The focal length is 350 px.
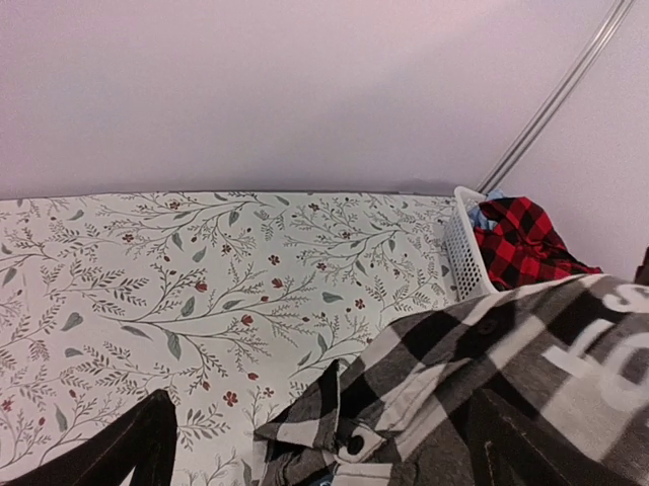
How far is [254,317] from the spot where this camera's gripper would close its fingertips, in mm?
349

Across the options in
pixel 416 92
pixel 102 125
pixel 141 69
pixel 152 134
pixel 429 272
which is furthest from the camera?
pixel 429 272

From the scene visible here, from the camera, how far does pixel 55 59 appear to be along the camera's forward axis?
0.927 ft

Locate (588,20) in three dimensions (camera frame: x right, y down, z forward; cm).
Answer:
(58.0, -47.2, 48.7)

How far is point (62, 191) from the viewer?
0.42 meters

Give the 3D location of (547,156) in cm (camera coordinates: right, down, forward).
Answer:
(55.9, -20.3, 71.5)

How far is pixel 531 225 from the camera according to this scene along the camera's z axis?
24.25 inches

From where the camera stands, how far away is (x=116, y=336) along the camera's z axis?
341 millimetres

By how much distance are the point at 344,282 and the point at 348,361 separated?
128 millimetres

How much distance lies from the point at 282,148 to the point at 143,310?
0.32m

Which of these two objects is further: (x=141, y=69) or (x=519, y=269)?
(x=519, y=269)

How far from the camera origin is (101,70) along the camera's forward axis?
0.33 metres

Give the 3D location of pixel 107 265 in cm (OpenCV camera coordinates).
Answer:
(-27.6, 3.5, 39.0)

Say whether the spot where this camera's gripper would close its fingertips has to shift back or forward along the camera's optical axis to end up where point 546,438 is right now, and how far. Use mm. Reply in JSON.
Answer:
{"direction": "back", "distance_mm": 34}

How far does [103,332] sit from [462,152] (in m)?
0.76

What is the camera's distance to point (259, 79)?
428 millimetres

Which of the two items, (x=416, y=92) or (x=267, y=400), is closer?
(x=267, y=400)

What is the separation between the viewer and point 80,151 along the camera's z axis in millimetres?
394

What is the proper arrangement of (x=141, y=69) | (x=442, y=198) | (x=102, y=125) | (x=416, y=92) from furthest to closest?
(x=442, y=198)
(x=416, y=92)
(x=102, y=125)
(x=141, y=69)

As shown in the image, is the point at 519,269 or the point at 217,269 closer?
the point at 217,269

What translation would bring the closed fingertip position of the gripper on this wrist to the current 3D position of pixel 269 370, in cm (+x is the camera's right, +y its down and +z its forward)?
(-6.3, 10.6, 29.7)

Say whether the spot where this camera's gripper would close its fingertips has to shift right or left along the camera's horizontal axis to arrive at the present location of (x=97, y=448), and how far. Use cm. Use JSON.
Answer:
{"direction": "left", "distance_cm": 5.1}

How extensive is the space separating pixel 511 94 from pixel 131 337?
801mm

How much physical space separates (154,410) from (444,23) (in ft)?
1.87

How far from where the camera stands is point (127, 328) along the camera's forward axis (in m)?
0.35

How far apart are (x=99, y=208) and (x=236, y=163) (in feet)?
0.74

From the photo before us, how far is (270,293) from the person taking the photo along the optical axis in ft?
1.51
